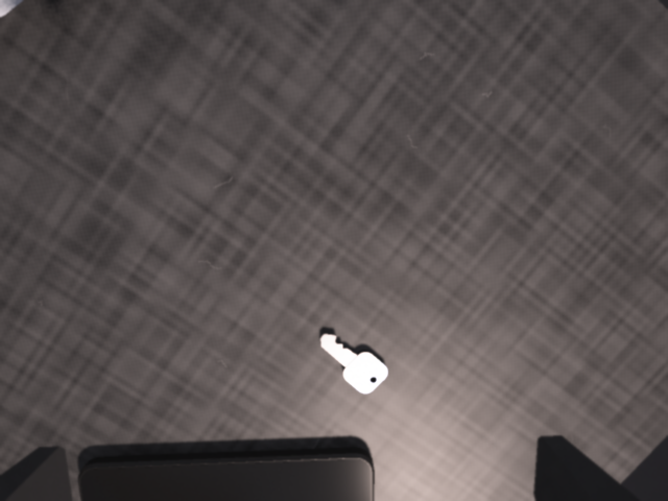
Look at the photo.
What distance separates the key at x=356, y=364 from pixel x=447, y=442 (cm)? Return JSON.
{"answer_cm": 6.8}
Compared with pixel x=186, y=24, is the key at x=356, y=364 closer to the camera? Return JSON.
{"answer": false}
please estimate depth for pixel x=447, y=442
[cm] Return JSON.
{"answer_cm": 23.3}
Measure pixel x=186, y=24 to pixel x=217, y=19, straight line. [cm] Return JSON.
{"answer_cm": 1.3}
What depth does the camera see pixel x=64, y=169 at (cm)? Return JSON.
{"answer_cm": 19.6}
